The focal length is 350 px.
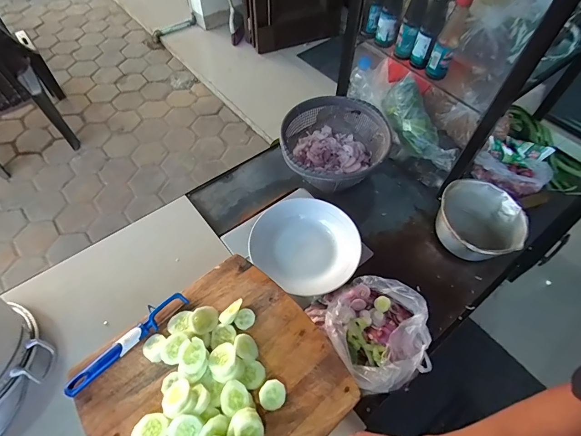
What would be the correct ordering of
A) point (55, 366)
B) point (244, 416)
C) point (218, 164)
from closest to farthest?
point (244, 416) < point (55, 366) < point (218, 164)

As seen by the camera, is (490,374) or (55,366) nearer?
(55,366)

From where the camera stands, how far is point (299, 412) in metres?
0.442

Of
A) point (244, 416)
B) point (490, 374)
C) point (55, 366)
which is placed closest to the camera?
point (244, 416)

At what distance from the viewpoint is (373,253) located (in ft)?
2.414

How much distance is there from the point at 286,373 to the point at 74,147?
229.4cm

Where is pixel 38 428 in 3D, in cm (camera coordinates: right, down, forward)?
(-40.3, 33.6, 55.5)

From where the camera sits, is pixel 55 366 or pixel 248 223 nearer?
pixel 55 366

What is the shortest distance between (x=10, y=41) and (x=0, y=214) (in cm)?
89.4

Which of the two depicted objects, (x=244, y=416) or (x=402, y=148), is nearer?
(x=244, y=416)

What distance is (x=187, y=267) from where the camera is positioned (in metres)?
0.708

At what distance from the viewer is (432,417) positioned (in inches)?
52.77

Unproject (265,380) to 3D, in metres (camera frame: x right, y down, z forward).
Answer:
(-0.032, 0.212, 0.453)

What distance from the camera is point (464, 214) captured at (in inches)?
31.27

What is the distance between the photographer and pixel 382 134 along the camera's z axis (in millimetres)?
830

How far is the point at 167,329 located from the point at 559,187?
3.035 feet

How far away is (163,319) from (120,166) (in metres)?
1.865

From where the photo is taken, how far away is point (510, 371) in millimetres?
1356

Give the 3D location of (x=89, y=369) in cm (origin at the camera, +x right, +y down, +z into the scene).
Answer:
(-26.2, 19.7, 45.2)

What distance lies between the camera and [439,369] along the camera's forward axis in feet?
4.395

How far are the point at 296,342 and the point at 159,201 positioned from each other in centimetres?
166.8

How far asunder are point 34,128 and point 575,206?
2.827m

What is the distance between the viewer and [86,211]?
1918 mm
